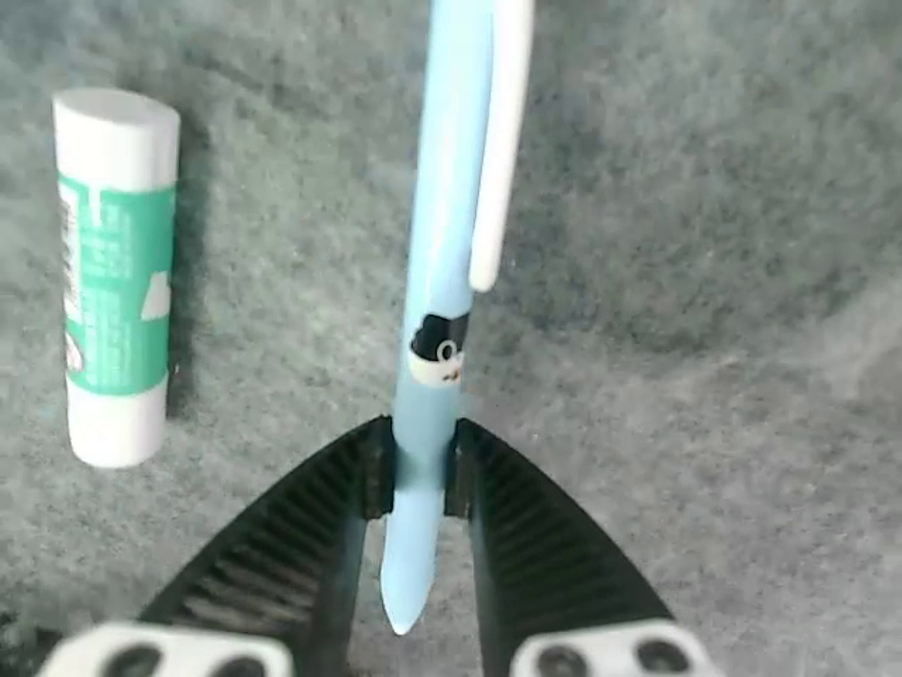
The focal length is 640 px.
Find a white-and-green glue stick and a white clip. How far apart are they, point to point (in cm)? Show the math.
White-and-green glue stick: at (116, 275), depth ≈ 13.2 cm
White clip: at (495, 200), depth ≈ 10.2 cm
Difference in the image plane ≈ 7.6 cm
Depth difference = 13.2 - 10.2 = 3.0 cm
Distance = √(difference in the image plane² + depth difference²) = √(7.6² + 3.0²) = 8.2 cm
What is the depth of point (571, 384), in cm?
15.5
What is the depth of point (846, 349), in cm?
14.6
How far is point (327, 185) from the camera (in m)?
0.135
